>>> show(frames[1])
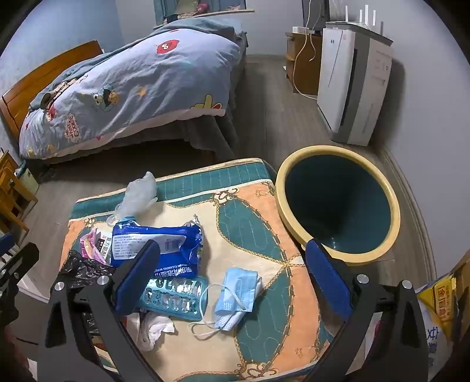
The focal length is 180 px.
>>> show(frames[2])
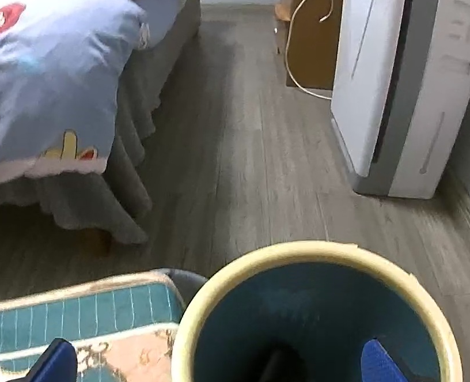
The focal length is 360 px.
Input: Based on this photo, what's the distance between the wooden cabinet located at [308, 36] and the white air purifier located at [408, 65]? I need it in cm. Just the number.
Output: 65.9
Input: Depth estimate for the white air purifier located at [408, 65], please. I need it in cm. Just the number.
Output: 62.8
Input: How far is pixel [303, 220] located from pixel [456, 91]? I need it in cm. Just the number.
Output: 46.2
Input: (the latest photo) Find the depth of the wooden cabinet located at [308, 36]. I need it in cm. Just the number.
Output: 120.4
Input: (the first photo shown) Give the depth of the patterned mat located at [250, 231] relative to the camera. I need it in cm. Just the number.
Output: 28.2
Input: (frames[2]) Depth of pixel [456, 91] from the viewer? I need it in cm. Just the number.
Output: 64.9
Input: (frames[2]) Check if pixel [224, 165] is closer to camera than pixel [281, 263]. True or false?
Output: False.
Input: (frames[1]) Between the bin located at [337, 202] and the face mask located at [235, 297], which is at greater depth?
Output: bin
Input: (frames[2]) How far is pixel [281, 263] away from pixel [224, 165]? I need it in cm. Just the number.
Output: 59.9
